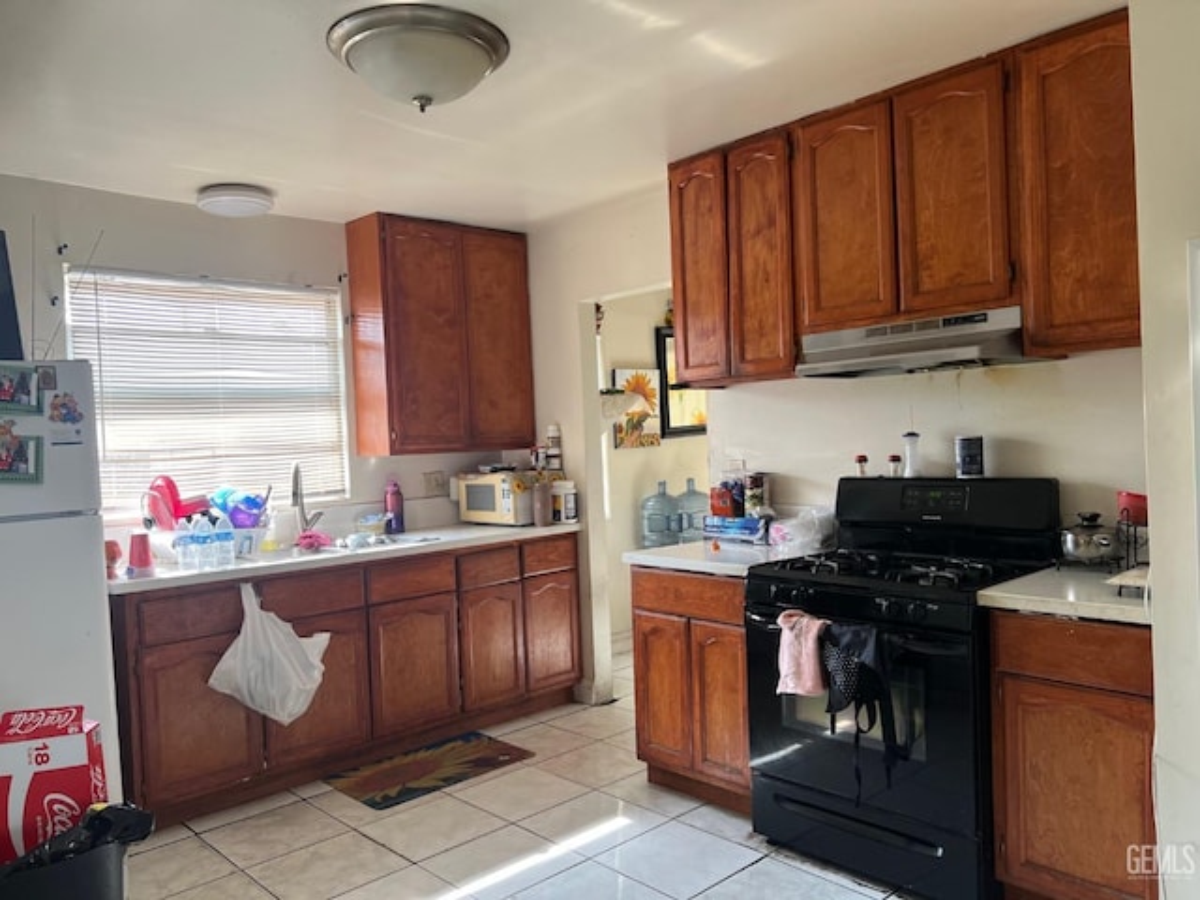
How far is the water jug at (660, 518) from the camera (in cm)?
541.0
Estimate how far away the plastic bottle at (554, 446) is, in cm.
447.3
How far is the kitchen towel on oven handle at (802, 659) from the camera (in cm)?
260.7
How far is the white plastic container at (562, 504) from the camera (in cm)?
434.8
